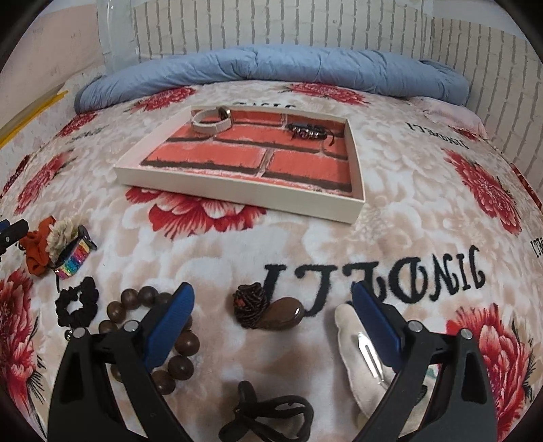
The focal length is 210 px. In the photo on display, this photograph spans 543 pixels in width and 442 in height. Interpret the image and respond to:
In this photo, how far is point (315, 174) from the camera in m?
0.269

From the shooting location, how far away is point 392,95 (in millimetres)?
651

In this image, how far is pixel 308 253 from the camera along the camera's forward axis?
193 mm

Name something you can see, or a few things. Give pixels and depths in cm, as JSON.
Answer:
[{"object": "rolled blue quilt", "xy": [272, 66], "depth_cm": 62.7}]

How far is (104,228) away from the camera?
203 millimetres

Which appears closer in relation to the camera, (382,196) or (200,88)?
(382,196)

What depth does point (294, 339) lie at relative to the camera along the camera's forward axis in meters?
0.138

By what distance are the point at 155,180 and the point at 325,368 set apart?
0.873ft

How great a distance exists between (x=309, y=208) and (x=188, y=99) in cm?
57.7

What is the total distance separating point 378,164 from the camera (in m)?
0.289

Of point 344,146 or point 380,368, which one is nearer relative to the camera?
point 380,368

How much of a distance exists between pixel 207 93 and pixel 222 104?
16.9 cm

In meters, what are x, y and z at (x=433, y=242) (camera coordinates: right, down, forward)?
(0.188, 0.023, 0.191)

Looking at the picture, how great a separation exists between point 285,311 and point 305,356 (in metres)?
0.039

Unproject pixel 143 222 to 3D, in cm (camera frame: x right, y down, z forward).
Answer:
(-15.1, -0.1, 21.2)

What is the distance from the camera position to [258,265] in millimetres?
184

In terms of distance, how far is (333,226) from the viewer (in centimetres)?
21.5
